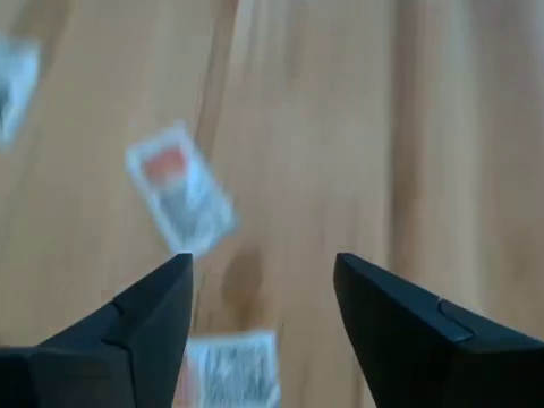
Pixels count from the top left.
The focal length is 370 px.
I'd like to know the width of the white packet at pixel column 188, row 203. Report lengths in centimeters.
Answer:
3.2
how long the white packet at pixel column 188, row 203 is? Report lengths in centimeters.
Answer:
6.1
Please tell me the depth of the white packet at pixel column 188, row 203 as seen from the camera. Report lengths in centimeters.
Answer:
17.0
